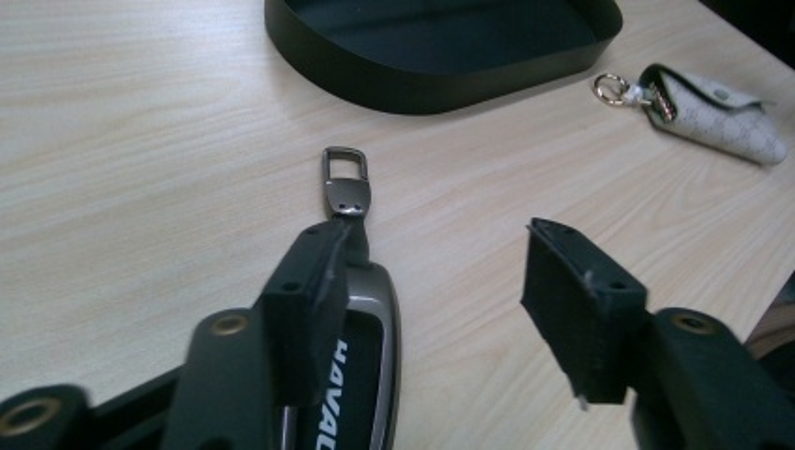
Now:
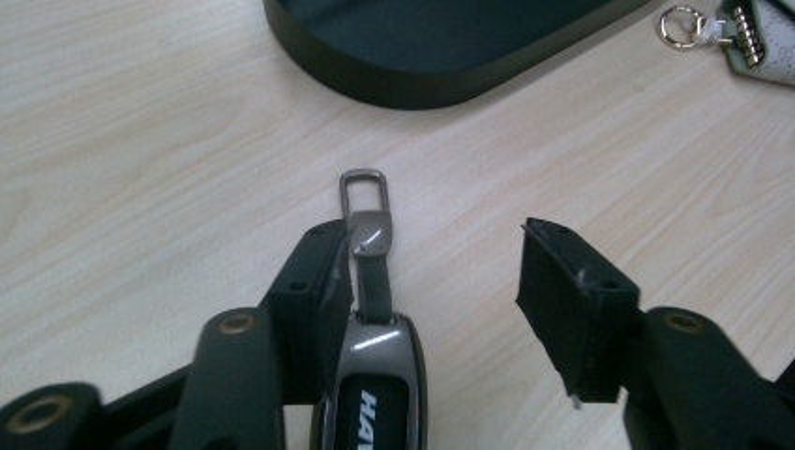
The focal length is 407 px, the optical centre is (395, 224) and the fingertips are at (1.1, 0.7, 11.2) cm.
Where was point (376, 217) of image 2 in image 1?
[355, 183]
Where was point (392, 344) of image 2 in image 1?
[368, 284]
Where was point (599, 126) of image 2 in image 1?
[552, 148]
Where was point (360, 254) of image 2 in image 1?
[341, 212]
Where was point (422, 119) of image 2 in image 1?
[400, 120]
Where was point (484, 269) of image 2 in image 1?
[455, 246]
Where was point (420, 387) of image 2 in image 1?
[395, 334]
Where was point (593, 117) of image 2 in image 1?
[547, 141]
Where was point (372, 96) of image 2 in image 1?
[356, 94]
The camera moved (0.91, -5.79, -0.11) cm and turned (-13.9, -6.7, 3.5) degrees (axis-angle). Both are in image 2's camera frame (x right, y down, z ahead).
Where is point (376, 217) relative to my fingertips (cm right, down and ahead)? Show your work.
In image 1: (355, 183)
Lens distortion: small
With the camera's turn undone = (355, 183) rotated by (13.9, 6.7, -3.5) degrees = (396, 80)
Disparity in y = 80 - 217 = -137 px
Pixels from centre = 80 - 224 = -144 px
Depth = (focal length × move down - pixels from centre × move ahead) / disparity = (407 × (-5.79) - (-144) × (-0.11)) / (-137) = (-2356.53 - 15.84) / (-137) = -2372.37 / (-137) = 17.3 cm
Right of the camera = (x - centre x) × depth / focal length = (376 - 395) × 17.3 / 407 = -0.8 cm
Down from the camera = (y - centre y) × depth / focal length = (217 - 224) × 17.3 / 407 = -0.3 cm
Offset = (right, down, depth) - fingertips = (-0.8, -0.3, 17.3) - (1.1, 0.7, 11.2) = (-1.9, -1.0, 6.1) cm
Between the fingers? no
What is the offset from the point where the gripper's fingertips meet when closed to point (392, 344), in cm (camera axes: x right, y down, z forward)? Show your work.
In image 1: (368, 284)
Lens distortion: small
With the camera's turn undone = (368, 284) rotated by (13.9, 6.7, -3.5) degrees = (417, 185)
Disparity in y = 185 - 344 = -159 px
Pixels from centre = 185 - 224 = -39 px
Depth = (focal length × move down - pixels from centre × move ahead) / disparity = (407 × (-5.79) - (-39) × (-0.11)) / (-159) = (-2356.53 - 4.29) / (-159) = -2360.82 / (-159) = 14.8 cm
Right of the camera = (x - centre x) × depth / focal length = (392 - 395) × 14.8 / 407 = -0.1 cm
Down from the camera = (y - centre y) × depth / focal length = (344 - 224) × 14.8 / 407 = 4.4 cm
Offset = (right, down, depth) - fingertips = (-0.1, 4.4, 14.8) - (1.1, 0.7, 11.2) = (-1.2, 3.7, 3.6) cm
Between the fingers? no
